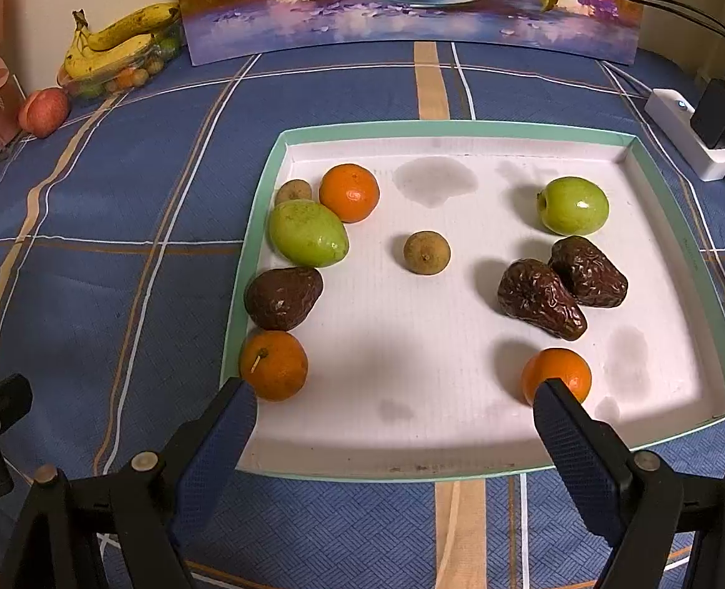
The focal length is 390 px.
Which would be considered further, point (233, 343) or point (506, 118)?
point (506, 118)

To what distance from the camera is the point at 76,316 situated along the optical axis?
23.9cm

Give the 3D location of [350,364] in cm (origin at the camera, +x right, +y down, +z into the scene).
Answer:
(-0.7, 3.8, 20.5)

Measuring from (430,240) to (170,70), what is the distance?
464 millimetres

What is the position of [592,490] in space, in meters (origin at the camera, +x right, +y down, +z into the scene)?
(0.050, 0.045, 0.066)

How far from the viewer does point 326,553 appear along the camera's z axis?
0.159 metres

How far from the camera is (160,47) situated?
15.47 inches

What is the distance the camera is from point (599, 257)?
0.187 m

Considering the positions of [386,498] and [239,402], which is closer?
[239,402]

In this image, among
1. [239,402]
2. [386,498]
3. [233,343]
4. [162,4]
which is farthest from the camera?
[162,4]

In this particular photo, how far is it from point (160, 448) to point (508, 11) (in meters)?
0.522

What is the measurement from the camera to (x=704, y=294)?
0.577 ft

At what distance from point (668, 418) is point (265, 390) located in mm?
228

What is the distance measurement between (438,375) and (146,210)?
0.864 feet

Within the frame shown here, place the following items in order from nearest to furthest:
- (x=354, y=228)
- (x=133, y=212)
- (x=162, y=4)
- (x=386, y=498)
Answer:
(x=386, y=498) → (x=354, y=228) → (x=133, y=212) → (x=162, y=4)

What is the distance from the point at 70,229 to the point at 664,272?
0.499 m

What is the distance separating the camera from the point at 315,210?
0.700ft

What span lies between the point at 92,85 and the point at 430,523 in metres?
0.637

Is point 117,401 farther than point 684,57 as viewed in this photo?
No

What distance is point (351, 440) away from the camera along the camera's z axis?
7.32 inches

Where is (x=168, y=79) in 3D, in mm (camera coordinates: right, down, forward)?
(-261, -276, 400)

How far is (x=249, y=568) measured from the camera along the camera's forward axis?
15.5 centimetres

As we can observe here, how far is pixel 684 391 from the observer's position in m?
0.169
